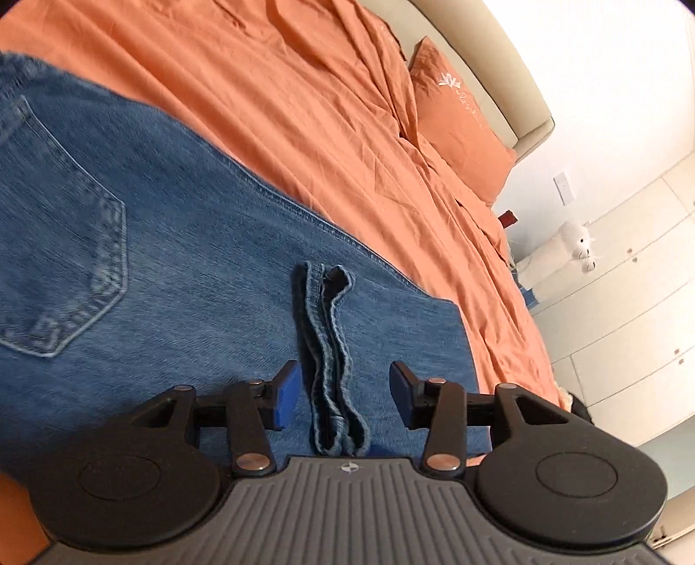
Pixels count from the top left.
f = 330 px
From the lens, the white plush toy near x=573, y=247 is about 159.8 centimetres away.
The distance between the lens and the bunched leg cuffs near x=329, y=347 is 23.6 centimetres.
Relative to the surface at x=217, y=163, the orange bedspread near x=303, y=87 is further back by 26.4 centimetres.
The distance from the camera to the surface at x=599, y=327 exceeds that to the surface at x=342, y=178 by 141.0 centimetres.
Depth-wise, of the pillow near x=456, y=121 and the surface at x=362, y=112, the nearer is the surface at x=362, y=112.
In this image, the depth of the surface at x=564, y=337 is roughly 197.6 centimetres.
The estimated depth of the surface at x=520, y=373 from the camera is 61.4 centimetres.
